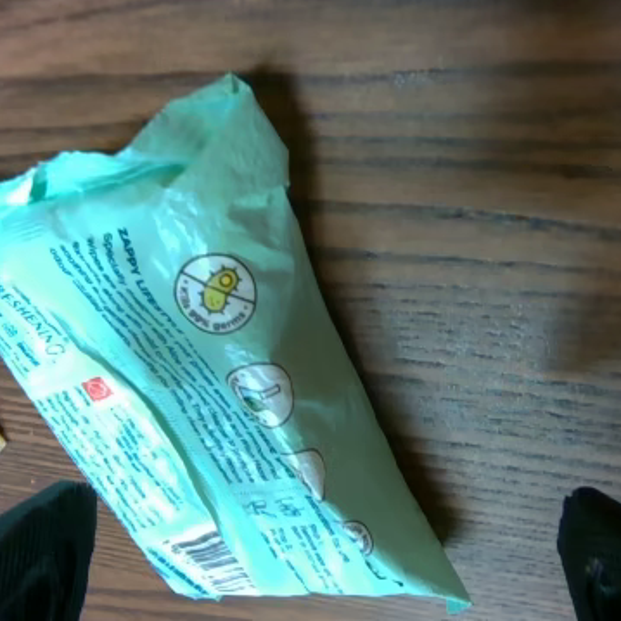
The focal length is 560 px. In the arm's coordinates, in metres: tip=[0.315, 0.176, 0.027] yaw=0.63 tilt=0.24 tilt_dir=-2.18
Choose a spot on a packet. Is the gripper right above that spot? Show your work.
Packet: at (121, 258)
Spot straight below the gripper: (346, 455)
Error right in the image ≈ -0.036 m
Error up in the image ≈ 0.040 m
Image right, in the arm's axes = (cos(yaw), sin(yaw)) = (cos(0.63), sin(0.63)) = (0.808, 0.589)
Image up, in the arm's axes = (-sin(yaw), cos(yaw)) = (-0.589, 0.808)
Move = error right · image right + error up · image up = -0.036 · (0.808, 0.589) + 0.040 · (-0.589, 0.808) = (-0.053, 0.011) m
New position = tip + move = (0.315, 0.176) + (-0.053, 0.011) = (0.262, 0.187) m
Distance to move = √((-0.053)² + 0.011²) = 0.054 m
Lined up (within 0.02 m)? 0.054 ≥ 0.02, so no
